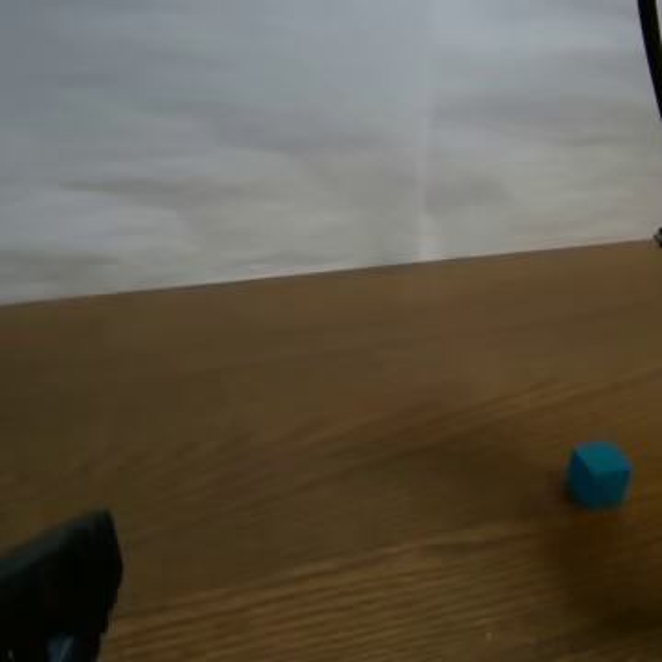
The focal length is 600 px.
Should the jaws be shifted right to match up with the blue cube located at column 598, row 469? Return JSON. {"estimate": true}
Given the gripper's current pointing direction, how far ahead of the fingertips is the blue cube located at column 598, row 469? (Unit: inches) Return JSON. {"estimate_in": 8.3}
